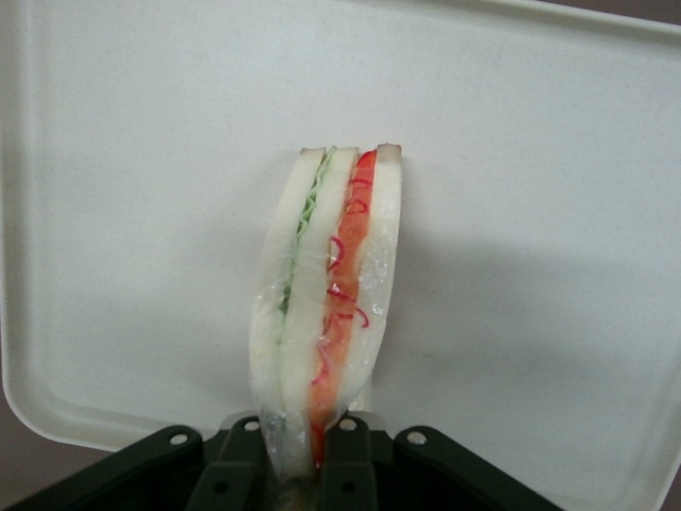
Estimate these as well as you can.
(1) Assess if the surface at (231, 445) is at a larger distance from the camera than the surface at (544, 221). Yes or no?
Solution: No.
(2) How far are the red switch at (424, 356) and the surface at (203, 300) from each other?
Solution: No red switch in view, so I can't say.
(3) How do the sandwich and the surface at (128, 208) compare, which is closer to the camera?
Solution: The sandwich.
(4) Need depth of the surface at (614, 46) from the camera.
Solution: 185 millimeters.
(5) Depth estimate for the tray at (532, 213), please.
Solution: 205 millimeters.
